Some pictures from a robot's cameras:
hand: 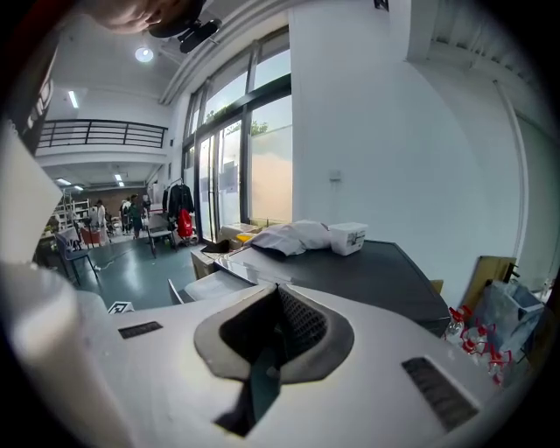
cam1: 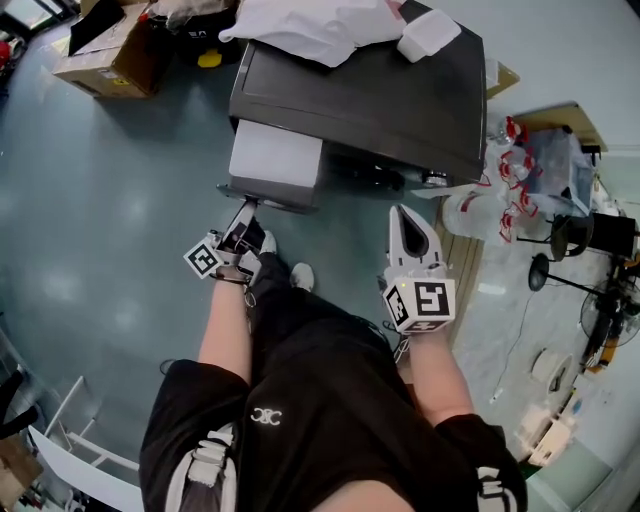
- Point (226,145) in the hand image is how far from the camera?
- approximately 212 centimetres
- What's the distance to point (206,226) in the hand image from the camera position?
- approximately 279 centimetres
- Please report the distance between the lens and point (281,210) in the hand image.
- approximately 168 centimetres
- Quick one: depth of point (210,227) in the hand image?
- approximately 256 centimetres
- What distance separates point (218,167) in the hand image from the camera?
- approximately 229 centimetres
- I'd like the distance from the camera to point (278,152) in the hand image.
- approximately 160 centimetres
